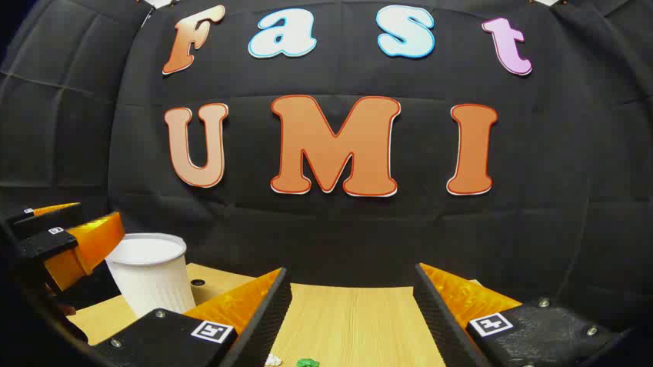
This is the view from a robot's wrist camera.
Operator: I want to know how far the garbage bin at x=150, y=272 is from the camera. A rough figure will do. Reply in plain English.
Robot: Its depth is about 38 cm.
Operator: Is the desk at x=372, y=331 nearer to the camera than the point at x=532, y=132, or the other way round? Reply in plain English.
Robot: The desk at x=372, y=331 is in front.
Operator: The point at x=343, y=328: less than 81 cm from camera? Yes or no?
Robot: Yes
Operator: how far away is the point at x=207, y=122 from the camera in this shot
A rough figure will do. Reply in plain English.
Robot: I'd say 73 cm.
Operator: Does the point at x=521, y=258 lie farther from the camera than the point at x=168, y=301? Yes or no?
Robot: Yes
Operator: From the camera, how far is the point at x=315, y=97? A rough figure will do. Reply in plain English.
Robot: Roughly 67 cm from the viewpoint.
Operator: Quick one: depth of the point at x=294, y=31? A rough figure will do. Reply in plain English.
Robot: Roughly 65 cm from the viewpoint.
